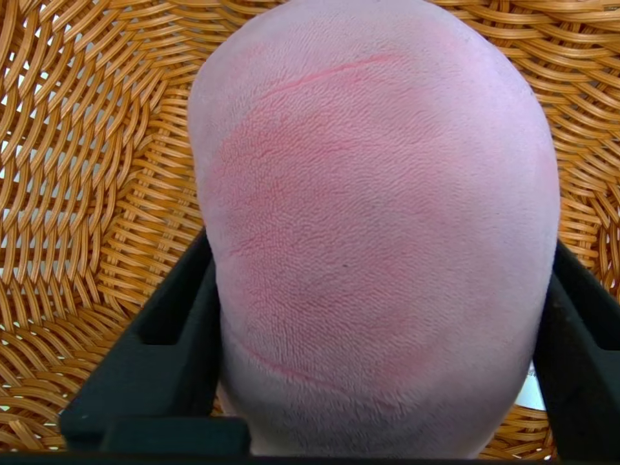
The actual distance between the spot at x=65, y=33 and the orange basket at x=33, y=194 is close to 0.066m.
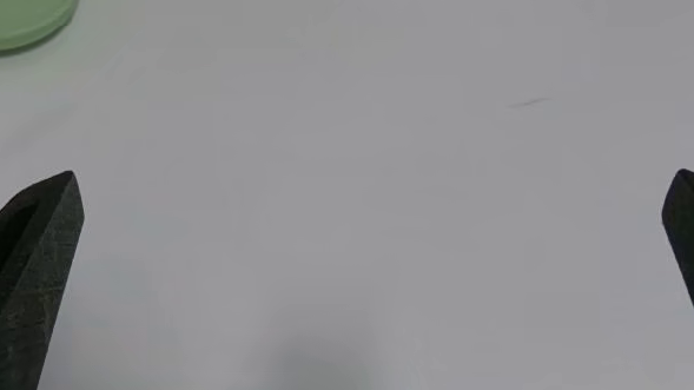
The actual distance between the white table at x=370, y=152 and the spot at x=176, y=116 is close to 0.078m.
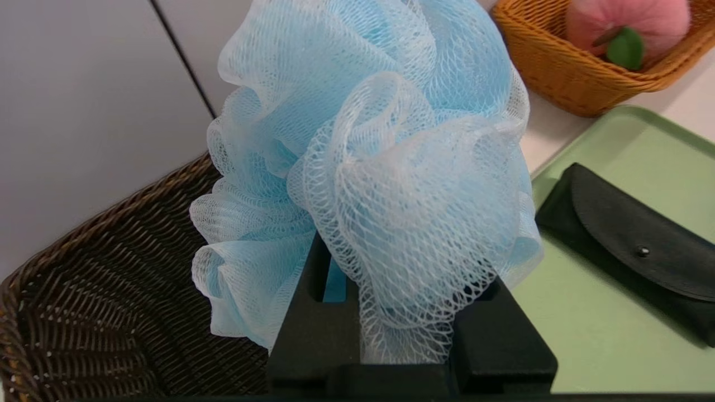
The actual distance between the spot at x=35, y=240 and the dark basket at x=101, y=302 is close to 0.065m.
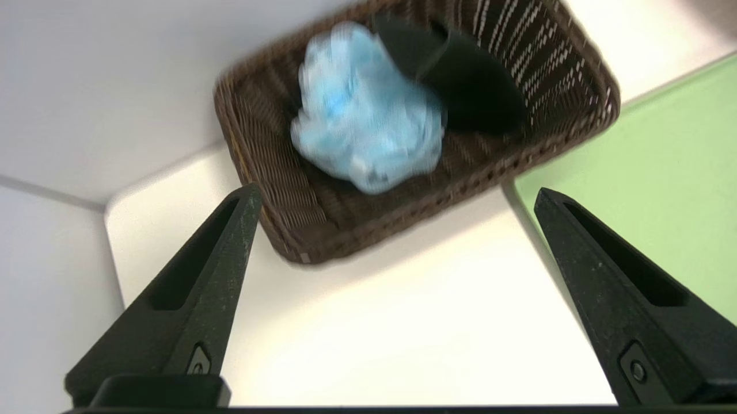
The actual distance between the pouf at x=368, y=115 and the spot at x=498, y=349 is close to 0.242m.
